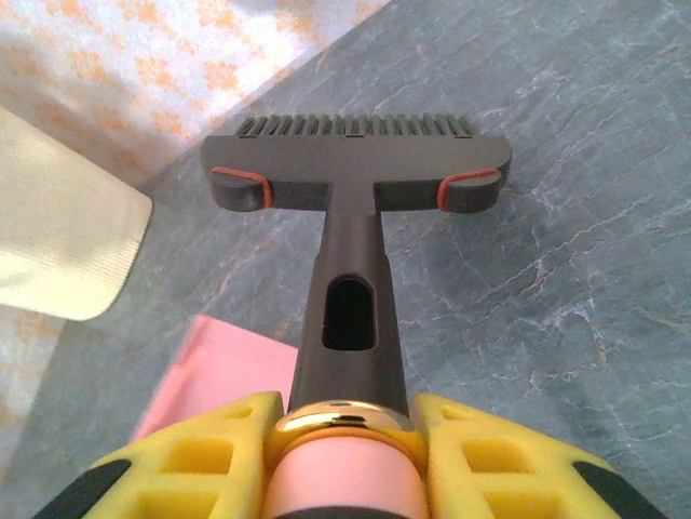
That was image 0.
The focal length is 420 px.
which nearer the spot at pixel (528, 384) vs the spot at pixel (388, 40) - the spot at pixel (528, 384)
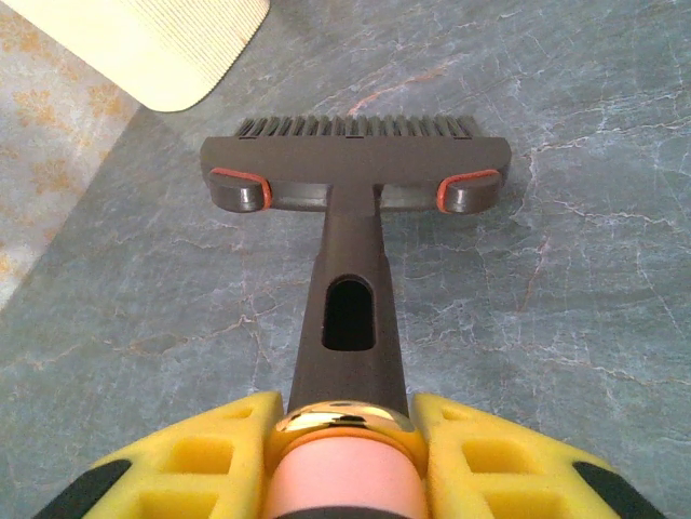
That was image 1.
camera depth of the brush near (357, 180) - 16.8 centimeters
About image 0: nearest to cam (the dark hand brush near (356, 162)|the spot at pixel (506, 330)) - the dark hand brush near (356, 162)
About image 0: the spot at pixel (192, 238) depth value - 50.3 centimeters
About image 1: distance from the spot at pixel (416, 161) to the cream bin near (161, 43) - 41.4 centimeters
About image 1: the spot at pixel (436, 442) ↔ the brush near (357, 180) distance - 11.3 centimeters
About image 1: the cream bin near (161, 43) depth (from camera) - 46.0 centimeters
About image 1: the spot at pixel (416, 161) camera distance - 18.0 centimeters
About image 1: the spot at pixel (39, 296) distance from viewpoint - 50.4 centimeters
